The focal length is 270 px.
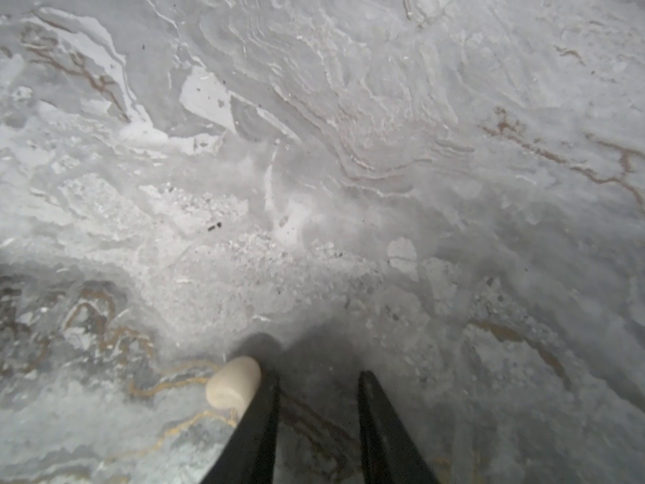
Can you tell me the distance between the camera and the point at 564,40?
0.413 ft

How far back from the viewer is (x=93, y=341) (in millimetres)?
103

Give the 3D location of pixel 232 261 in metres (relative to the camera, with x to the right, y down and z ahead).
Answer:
(-0.036, 0.007, 0.108)

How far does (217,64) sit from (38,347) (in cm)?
13.1

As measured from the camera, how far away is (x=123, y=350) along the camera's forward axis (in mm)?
102

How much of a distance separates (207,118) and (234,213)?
0.04 metres

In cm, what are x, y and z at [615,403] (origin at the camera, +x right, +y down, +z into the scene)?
(10.4, 5.3, 9.8)

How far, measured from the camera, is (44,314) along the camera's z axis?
10.5 cm

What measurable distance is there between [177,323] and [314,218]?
0.07 meters

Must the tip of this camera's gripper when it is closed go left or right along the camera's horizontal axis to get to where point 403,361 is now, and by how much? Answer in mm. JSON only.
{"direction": "right", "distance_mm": 30}

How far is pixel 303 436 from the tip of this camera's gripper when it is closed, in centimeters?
1.6

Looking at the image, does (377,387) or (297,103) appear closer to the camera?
(377,387)

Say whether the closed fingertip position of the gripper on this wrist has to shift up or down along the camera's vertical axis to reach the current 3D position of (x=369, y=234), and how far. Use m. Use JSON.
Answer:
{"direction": "up", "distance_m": 0.052}

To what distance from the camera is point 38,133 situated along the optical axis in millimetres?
119

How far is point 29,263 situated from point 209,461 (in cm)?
10.2

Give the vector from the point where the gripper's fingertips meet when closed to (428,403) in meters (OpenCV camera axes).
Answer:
(0.038, 0.005, 0.002)

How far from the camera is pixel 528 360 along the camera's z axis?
0.10 m

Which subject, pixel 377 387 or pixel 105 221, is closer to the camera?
pixel 377 387

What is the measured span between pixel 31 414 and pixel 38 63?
14.3cm

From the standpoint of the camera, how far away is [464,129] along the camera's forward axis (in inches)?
4.63

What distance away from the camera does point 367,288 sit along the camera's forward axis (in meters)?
0.11

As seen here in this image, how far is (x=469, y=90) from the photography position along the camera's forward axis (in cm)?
12.1

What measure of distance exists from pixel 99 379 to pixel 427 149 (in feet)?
0.51

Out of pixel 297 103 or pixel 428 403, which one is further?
pixel 297 103

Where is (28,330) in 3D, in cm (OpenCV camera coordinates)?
(-11.3, 3.2, 10.4)
